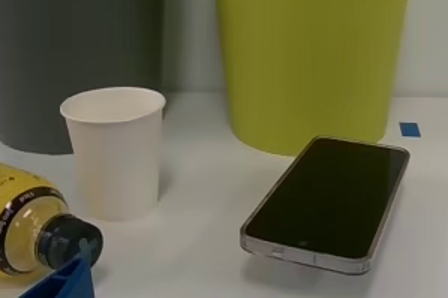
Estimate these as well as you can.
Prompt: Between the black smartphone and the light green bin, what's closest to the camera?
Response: the black smartphone

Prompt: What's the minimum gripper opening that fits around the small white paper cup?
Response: roughly 5.8 cm

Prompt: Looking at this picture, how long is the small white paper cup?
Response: roughly 10.0 cm

